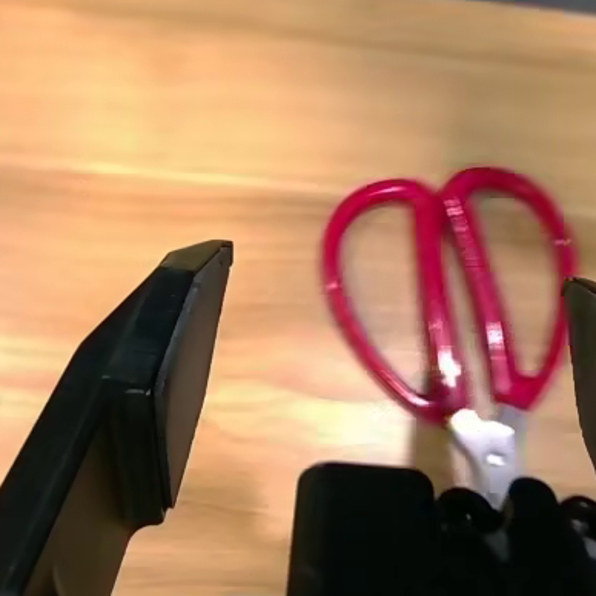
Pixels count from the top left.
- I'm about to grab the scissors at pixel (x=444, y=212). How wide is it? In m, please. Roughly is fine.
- 0.09 m
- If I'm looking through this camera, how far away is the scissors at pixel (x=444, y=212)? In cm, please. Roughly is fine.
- 21 cm
